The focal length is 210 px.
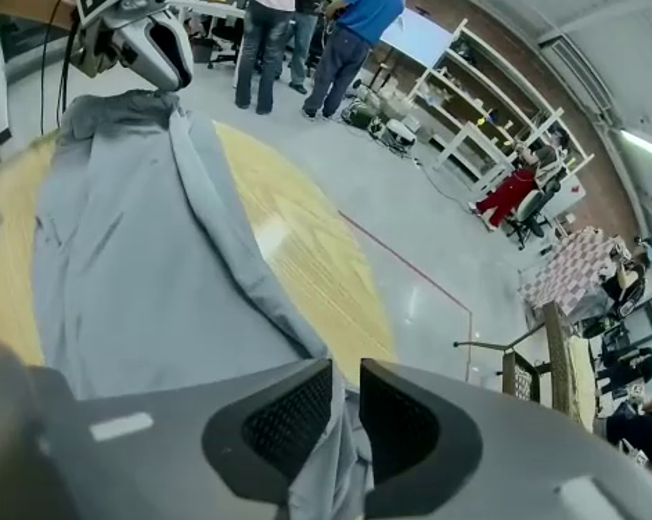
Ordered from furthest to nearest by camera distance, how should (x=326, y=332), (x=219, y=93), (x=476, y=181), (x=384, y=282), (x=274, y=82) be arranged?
(x=476, y=181) → (x=274, y=82) → (x=219, y=93) → (x=384, y=282) → (x=326, y=332)

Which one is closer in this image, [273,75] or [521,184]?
[273,75]

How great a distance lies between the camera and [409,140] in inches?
82.99

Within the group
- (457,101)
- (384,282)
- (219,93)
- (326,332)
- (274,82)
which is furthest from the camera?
(457,101)

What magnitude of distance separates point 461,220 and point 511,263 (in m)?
1.078

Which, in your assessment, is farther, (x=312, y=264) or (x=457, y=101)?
(x=457, y=101)

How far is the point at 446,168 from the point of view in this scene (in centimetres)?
277.3

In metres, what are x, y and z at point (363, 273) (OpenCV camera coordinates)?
(0.039, 0.014, 0.212)

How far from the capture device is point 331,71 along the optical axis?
56.66 inches

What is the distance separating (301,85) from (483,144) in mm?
2597

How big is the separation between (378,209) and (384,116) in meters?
1.992

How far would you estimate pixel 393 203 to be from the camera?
167.0 cm

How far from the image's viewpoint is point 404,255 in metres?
1.412

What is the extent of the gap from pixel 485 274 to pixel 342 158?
5.923 ft

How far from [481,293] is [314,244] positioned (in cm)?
198.2

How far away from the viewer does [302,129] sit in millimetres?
1723

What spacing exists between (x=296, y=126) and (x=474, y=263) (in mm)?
2146

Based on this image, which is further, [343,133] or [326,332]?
[343,133]

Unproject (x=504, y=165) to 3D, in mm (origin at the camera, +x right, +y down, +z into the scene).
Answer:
(2579, -1412, 2233)

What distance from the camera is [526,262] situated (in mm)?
2475

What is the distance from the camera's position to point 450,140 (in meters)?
3.034

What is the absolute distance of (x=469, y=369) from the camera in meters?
1.115

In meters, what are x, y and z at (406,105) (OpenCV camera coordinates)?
(1.073, -2.179, 2.372)
